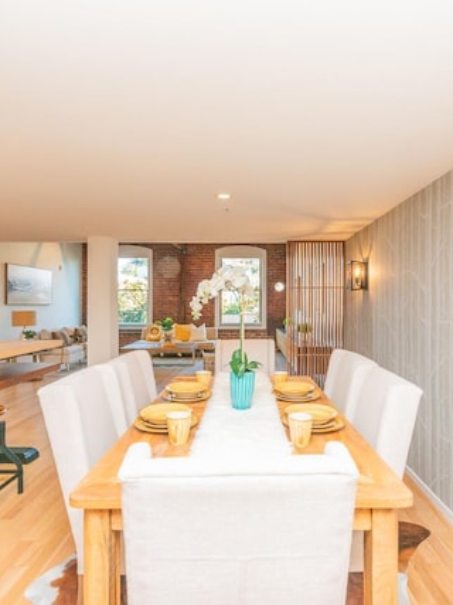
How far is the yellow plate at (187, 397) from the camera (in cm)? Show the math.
Edge pixels: (163, 396), (210, 395)
Real size ≈ 25.3 cm
Apparent size = √((210 - 163)² + (396 - 395)²) = 47 px
Focal length ≈ 460 px
Distance = focal length · real size / apparent size = 460 · 25.3 / 47 = 247.6 cm
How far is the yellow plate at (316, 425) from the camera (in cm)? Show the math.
Edge pixels: (283, 424), (344, 424)
Real size ≈ 25.0 cm
Apparent size = 344 - 283 = 61 px
Distance = focal length · real size / apparent size = 460 · 25.0 / 61 = 188.5 cm
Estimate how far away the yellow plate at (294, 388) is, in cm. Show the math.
Edge pixels: (274, 387), (314, 388)
Real size ≈ 22.9 cm
Apparent size = √((314 - 274)² + (388 - 387)²) = 40 px
Distance = focal length · real size / apparent size = 460 · 22.9 / 40 = 263.4 cm
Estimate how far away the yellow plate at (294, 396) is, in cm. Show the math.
Edge pixels: (275, 396), (319, 396)
Real size ≈ 23.7 cm
Apparent size = 319 - 275 = 44 px
Distance = focal length · real size / apparent size = 460 · 23.7 / 44 = 247.8 cm
